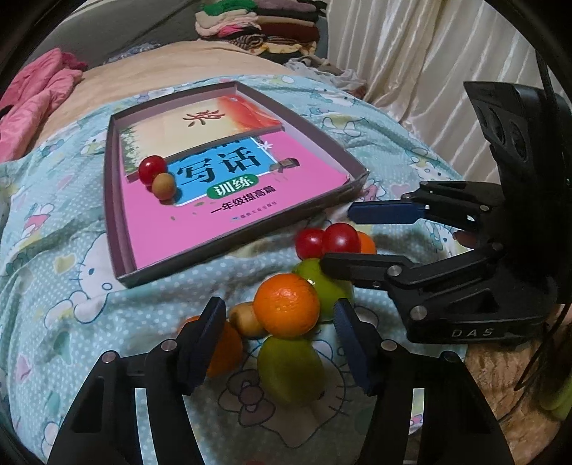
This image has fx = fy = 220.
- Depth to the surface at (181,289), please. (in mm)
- Estimated at 128 millimeters.
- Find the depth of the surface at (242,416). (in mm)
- Looks like 107 millimeters.
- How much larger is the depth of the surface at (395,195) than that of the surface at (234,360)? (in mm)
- Looks like 124 millimeters.
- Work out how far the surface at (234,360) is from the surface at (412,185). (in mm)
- I get 295 millimeters.
